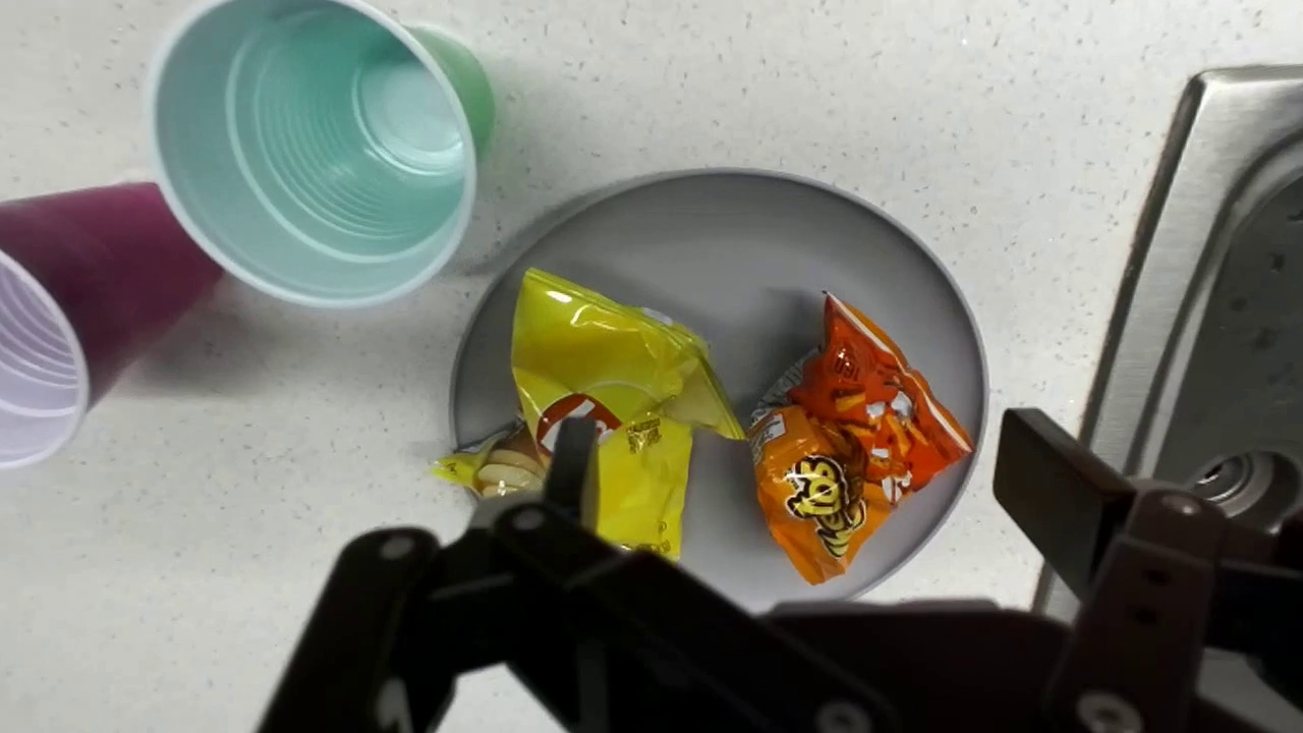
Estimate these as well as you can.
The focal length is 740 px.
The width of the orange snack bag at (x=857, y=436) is 0.09 m.
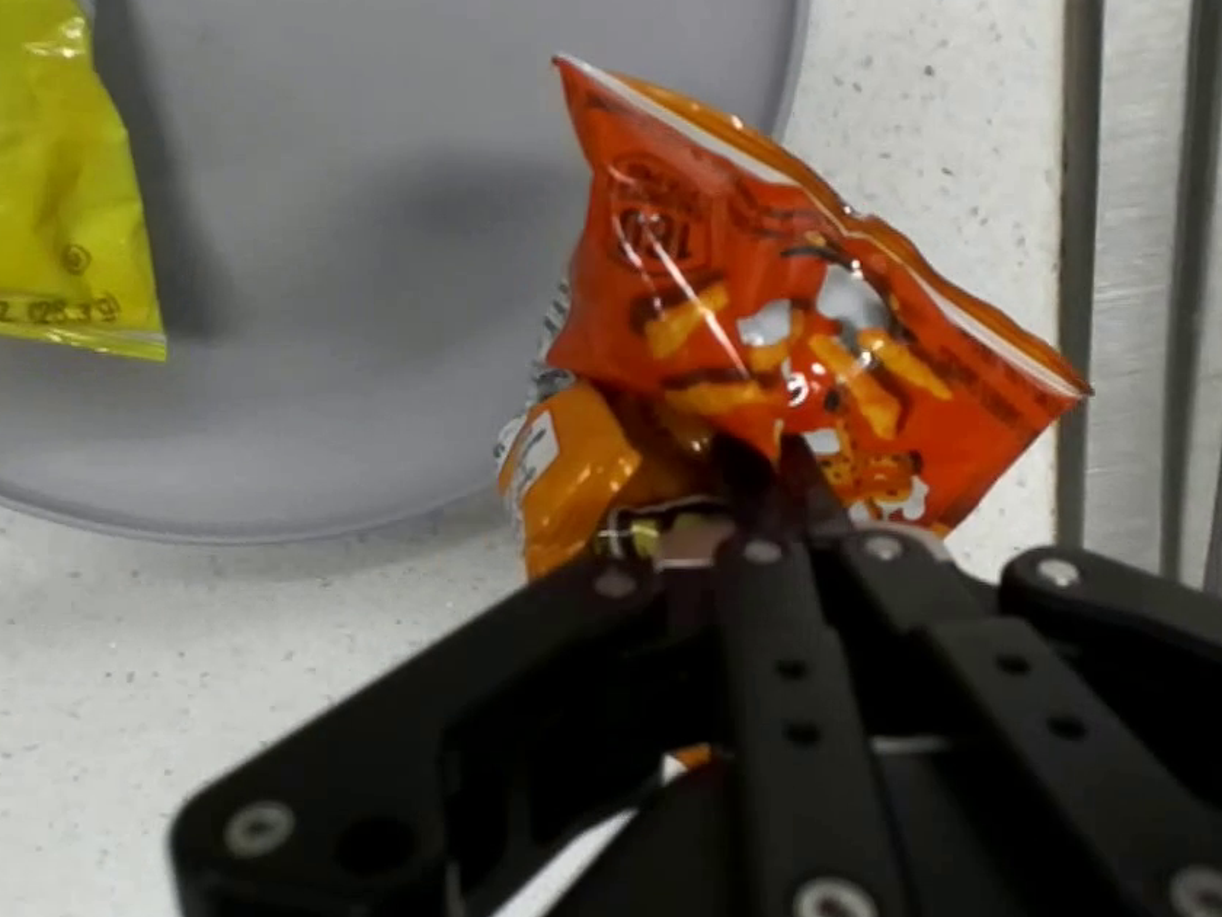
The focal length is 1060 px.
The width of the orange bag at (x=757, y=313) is 0.04 m.
